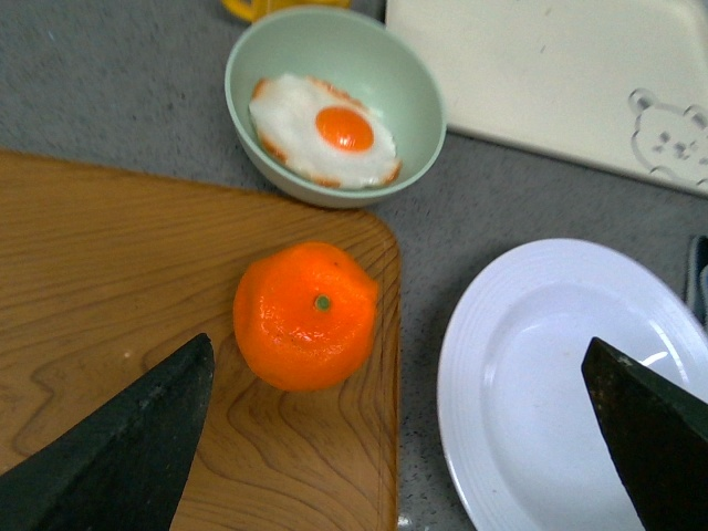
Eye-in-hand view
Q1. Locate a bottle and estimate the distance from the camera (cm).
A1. bottle not found

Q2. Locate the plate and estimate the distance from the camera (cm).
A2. (521, 376), 28.9 cm

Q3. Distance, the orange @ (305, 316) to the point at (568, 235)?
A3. 25.1 cm

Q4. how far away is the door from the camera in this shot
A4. no door in view

